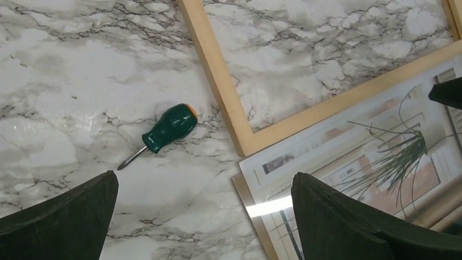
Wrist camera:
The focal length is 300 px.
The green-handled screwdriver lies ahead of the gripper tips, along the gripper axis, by 0.131 m.
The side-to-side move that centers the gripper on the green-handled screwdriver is 0.034 m to the left.
